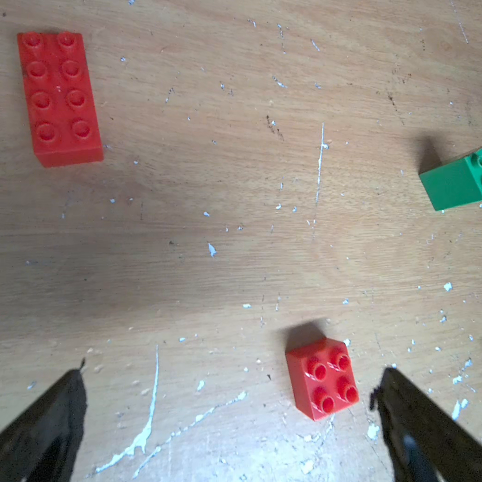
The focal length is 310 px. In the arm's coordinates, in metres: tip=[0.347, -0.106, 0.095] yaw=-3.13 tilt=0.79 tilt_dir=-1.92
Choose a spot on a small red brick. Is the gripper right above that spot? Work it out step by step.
Small red brick: at (322, 378)
Spot straight below the gripper: (173, 343)
Offset right in the picture ≈ 0.080 m
Offset up in the picture ≈ -0.018 m
Picture right, in the arm's axes = (cos(yaw), sin(yaw)) = (cos(-3.13), sin(-3.13)) = (-1.000, -0.012)
Picture up, in the arm's axes = (-sin(yaw), cos(yaw)) = (0.012, -1.000)
Move = offset right * picture right + offset up * picture up = 0.080 * (-1.000, -0.012) + (-0.018) * (0.012, -1.000) = (-0.080, 0.017) m
New position = tip + move = (0.347, -0.106) + (-0.080, 0.017) = (0.267, -0.089) m
Distance to move = sqrt((-0.080)^2 + 0.017^2) = 0.082 m
Lined up (within 0.02 m)? 0.082 >= 0.02, so no
